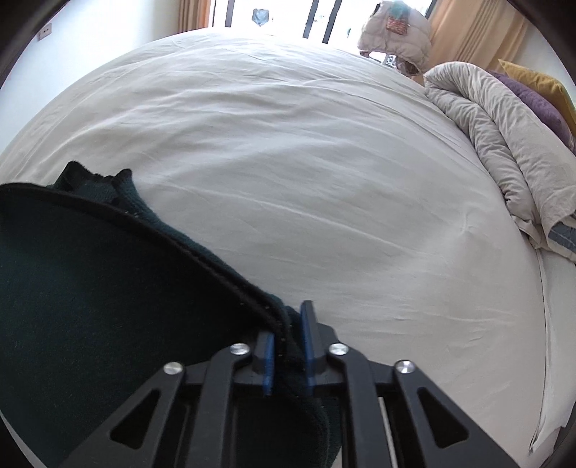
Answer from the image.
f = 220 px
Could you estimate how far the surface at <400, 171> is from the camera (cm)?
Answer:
The depth is 23.4 centimetres.
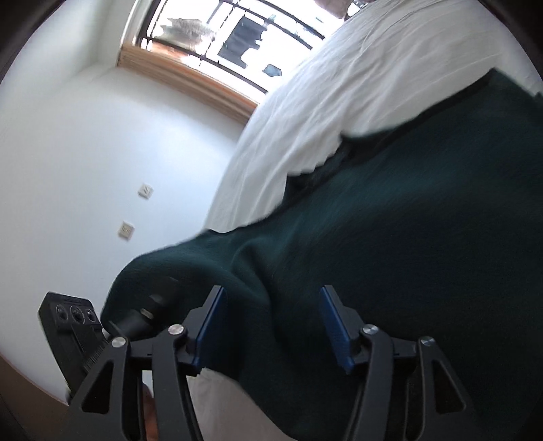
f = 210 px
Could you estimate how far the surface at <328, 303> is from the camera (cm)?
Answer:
The depth is 9.6 centimetres.
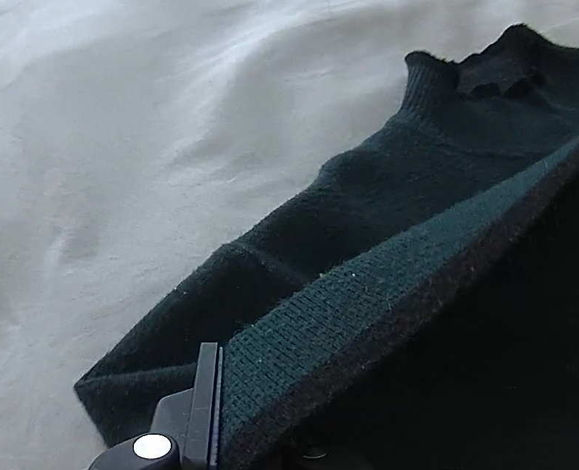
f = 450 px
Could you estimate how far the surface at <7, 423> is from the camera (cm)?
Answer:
The depth is 12.8 centimetres.
